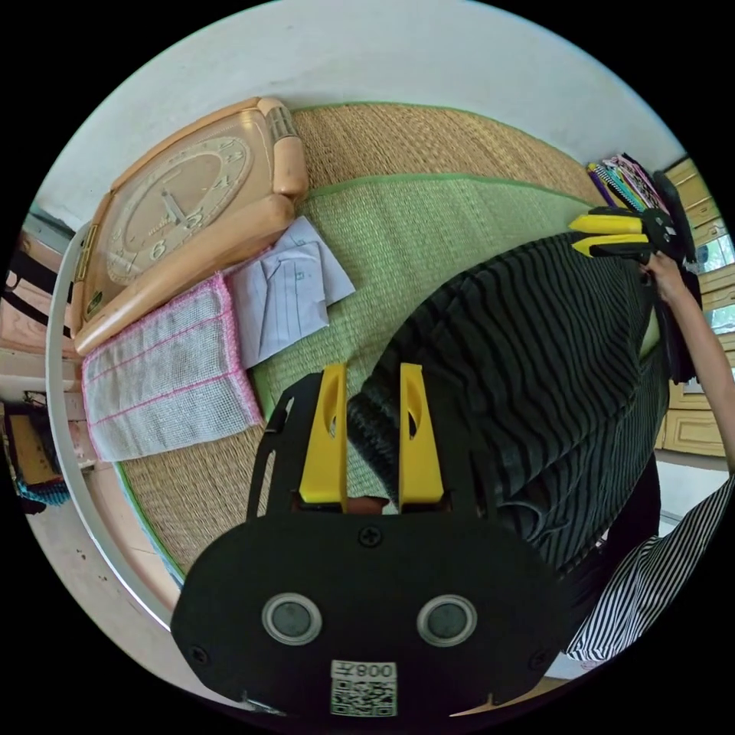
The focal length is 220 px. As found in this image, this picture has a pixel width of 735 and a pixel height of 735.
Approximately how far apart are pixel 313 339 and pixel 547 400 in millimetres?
258

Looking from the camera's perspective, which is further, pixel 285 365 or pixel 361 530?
pixel 285 365

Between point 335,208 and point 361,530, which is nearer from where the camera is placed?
point 361,530

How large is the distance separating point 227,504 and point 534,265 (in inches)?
18.15

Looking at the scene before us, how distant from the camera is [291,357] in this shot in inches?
7.42

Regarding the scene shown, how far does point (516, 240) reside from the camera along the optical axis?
22.5 cm

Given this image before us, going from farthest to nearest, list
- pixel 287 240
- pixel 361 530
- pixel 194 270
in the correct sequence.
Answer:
1. pixel 287 240
2. pixel 194 270
3. pixel 361 530

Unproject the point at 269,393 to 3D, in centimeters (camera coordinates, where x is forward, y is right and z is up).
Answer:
(18.6, -9.4, -1.7)

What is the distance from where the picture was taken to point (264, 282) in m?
0.182

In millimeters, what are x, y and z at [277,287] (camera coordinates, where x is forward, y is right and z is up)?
(183, -89, 83)

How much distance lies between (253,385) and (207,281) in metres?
0.119

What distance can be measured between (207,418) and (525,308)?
0.349 meters

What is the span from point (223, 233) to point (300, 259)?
0.078 m

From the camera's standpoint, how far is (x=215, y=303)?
0.167m

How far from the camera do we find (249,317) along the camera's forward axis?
0.584ft

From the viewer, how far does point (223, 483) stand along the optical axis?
0.581ft

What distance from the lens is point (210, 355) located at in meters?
0.163

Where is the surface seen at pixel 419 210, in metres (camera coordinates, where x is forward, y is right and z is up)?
(0.208, 0.056, 0.195)

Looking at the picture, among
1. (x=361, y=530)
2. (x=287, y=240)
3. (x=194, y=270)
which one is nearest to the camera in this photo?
(x=361, y=530)

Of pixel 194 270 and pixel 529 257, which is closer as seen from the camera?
pixel 194 270

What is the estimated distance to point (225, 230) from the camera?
12.5 cm

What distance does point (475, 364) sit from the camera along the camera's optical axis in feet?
0.613

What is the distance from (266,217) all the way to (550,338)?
31.3 centimetres
